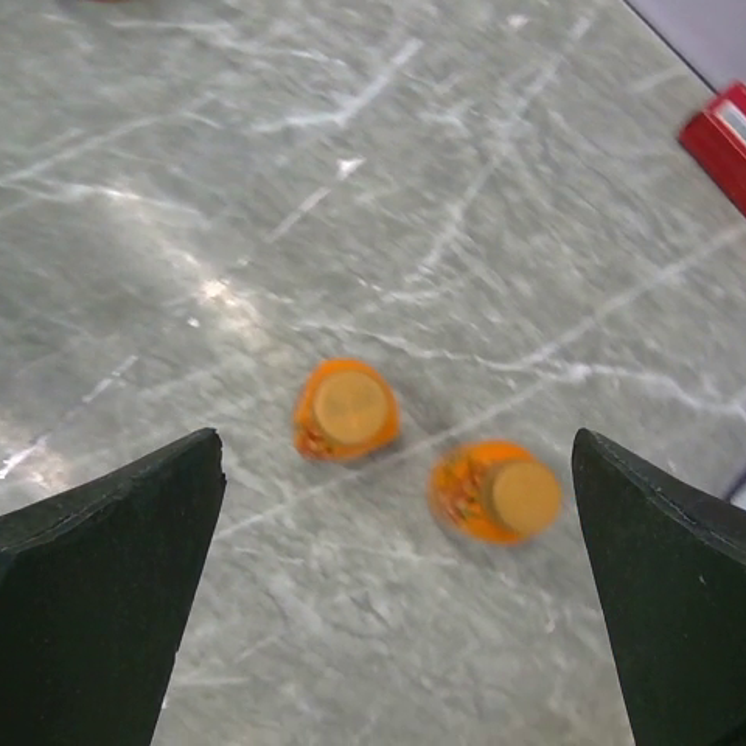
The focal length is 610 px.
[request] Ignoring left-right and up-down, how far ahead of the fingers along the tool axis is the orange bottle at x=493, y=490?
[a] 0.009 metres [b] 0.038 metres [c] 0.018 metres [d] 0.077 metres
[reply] d
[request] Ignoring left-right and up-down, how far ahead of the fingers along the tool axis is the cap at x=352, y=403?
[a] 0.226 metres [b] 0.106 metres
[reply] b
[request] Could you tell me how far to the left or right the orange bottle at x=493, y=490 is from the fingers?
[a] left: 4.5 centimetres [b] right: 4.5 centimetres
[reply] b
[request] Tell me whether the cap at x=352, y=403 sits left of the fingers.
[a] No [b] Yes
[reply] b
